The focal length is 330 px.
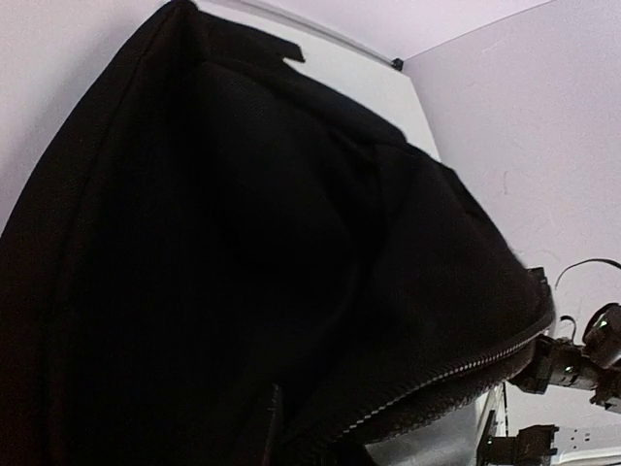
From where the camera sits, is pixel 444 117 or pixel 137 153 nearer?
pixel 137 153

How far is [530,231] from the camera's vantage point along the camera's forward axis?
54.0 cm

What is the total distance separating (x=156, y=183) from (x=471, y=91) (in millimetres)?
615

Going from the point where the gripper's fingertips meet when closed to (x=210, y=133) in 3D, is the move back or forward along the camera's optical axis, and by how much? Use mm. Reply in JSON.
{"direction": "forward", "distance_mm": 76}

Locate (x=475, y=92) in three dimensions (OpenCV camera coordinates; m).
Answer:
(0.338, -0.261, 0.547)

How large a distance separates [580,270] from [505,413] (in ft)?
1.336

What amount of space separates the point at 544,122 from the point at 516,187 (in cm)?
13.9

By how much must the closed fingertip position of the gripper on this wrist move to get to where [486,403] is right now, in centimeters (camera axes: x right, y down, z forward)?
(40.4, 33.5, 48.4)

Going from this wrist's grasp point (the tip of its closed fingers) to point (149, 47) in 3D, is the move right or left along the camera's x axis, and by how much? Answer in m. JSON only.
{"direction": "left", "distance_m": 0.085}

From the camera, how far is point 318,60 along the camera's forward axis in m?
0.339

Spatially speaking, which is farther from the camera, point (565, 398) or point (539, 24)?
point (565, 398)

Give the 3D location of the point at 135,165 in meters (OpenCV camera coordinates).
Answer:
(-0.083, -0.030, 0.148)

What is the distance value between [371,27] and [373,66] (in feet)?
0.227

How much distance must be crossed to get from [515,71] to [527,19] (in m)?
0.112

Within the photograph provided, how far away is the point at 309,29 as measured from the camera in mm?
363

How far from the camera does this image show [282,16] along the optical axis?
332mm

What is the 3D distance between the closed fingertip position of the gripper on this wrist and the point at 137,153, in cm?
13.3

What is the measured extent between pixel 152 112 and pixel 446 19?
54.0 centimetres

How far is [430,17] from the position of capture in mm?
448

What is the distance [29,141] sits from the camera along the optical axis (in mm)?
120

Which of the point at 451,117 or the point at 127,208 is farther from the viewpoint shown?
the point at 451,117

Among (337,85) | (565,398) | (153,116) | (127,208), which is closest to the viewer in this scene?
(127,208)

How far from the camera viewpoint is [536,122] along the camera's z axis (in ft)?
1.607

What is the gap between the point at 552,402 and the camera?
55.1 centimetres

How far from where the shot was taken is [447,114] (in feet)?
1.944

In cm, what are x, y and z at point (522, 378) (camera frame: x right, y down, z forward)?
(25.4, 17.4, 29.6)

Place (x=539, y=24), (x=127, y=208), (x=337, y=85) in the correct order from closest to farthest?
(x=127, y=208) → (x=337, y=85) → (x=539, y=24)
